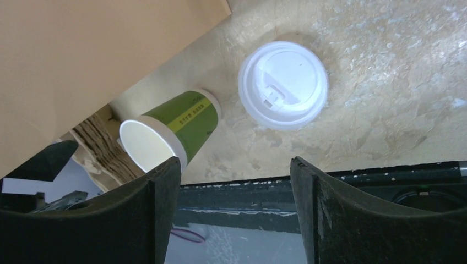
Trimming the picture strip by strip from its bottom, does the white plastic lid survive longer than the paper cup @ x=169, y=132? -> yes
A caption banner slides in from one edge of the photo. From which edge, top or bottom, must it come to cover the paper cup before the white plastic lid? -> bottom
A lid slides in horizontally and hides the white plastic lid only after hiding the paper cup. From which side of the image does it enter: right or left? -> left
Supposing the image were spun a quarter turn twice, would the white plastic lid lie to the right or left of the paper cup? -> left
